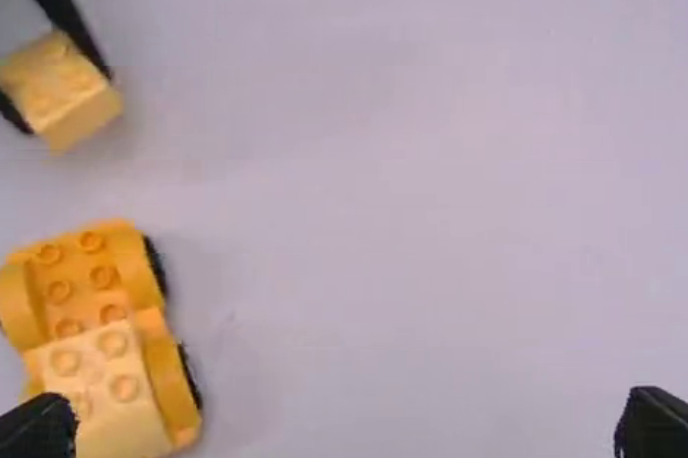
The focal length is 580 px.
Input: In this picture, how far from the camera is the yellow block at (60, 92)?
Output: 8.6 inches
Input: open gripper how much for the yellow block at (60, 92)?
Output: 1.3 inches
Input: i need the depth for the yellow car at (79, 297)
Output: 8.6 inches
